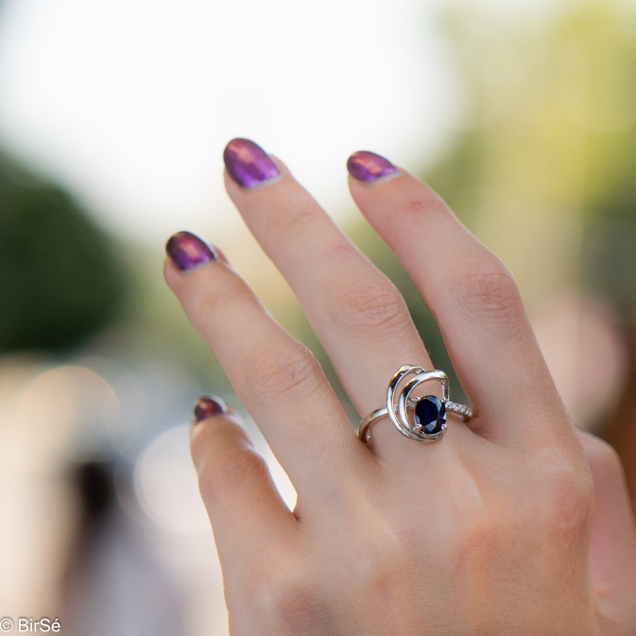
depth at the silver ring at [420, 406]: 17.5 centimeters
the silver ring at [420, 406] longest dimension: 2.1 centimeters
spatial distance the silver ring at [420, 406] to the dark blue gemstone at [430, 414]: 0.3 centimeters
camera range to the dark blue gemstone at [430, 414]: 17.6 centimeters
